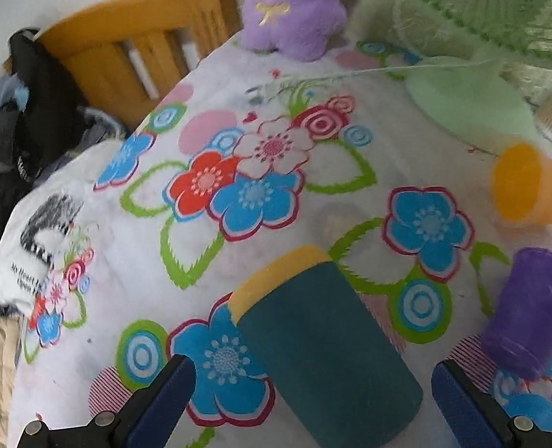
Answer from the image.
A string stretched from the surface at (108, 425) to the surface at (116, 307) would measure 16.7 cm.
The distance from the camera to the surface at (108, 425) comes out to 6.0 cm.
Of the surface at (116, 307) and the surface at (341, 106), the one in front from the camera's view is the surface at (116, 307).
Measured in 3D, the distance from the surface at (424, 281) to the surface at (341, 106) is 19.3 cm.
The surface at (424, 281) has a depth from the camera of 18.5 cm.
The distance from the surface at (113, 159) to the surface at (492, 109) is 42.2 cm.
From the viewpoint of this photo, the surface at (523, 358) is 10.7 cm away.
